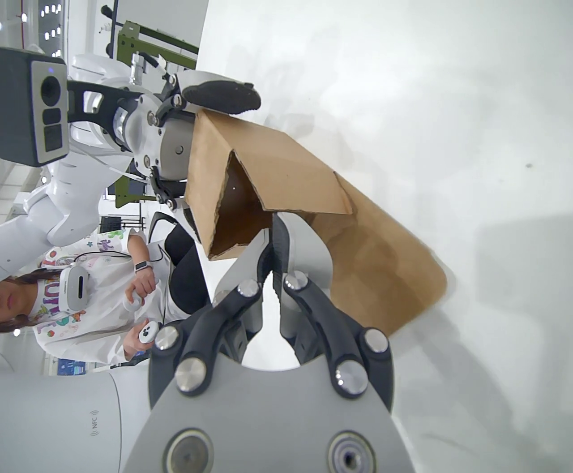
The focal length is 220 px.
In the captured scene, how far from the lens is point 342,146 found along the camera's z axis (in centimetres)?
14.6

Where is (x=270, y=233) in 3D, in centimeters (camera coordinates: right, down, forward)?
(-0.6, 0.3, 11.6)

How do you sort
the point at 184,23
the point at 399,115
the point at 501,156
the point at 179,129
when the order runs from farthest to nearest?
the point at 184,23, the point at 179,129, the point at 399,115, the point at 501,156

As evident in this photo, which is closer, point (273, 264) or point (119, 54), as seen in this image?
point (273, 264)

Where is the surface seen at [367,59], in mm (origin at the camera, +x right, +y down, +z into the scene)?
(53, -103, 126)

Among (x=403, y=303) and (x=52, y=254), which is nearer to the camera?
(x=403, y=303)

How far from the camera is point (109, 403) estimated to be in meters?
0.343

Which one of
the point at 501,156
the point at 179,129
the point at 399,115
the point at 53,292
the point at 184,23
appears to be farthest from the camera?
the point at 184,23

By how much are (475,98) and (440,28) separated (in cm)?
4.2

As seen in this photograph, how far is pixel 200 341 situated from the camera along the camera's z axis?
2.52 inches

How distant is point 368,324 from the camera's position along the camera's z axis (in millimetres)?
132

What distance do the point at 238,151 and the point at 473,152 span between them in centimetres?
11.4

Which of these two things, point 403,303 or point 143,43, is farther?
point 143,43

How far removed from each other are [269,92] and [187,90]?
0.360 ft

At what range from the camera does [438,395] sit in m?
0.098

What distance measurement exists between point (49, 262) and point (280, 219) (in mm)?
1025

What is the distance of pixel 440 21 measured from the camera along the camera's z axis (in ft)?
0.300

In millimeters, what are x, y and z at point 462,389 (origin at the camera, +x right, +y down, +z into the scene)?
(84, 75, 90)

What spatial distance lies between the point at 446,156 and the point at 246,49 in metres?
0.280

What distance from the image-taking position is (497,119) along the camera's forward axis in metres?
0.079

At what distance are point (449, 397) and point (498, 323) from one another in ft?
0.151

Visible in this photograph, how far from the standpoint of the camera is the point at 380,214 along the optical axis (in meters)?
0.124

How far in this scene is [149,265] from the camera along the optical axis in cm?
76.1
